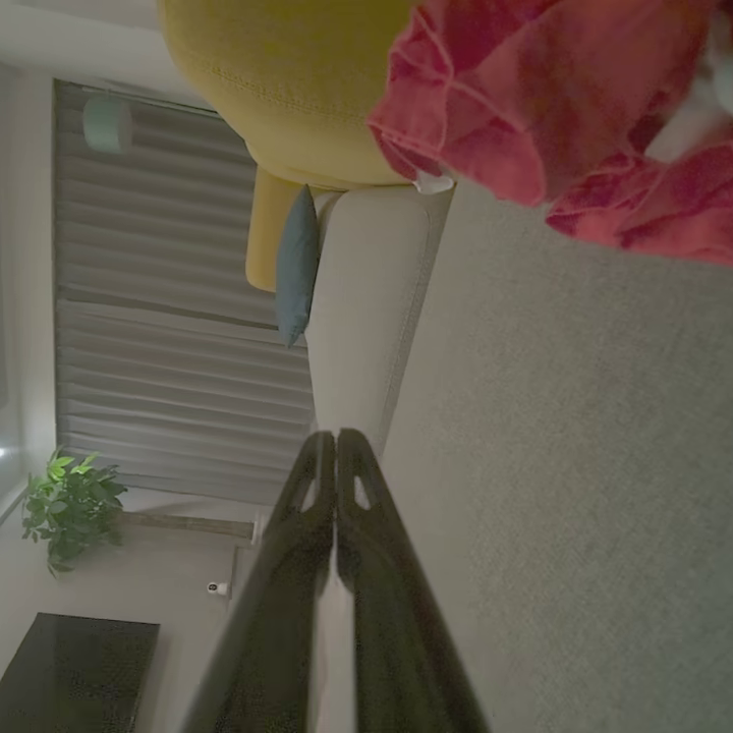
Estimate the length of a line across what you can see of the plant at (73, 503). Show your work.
Real size: about 73.6 cm
Opposite edges: (66, 571), (78, 464)
Apparent size = sqrt((78 - 66)^2 + (571 - 464)^2) = 108 px
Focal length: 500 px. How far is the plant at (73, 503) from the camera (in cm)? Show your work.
Depth = focal length * real size / apparent size = 500 * 73.6 / 108 = 340.7 cm
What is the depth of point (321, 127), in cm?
52.5
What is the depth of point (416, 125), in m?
0.131
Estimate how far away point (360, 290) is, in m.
0.818
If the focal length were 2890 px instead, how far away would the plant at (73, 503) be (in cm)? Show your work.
Depth = focal length * real size / apparent size = 2890 * 73.6 / 108 = 1969.5 cm
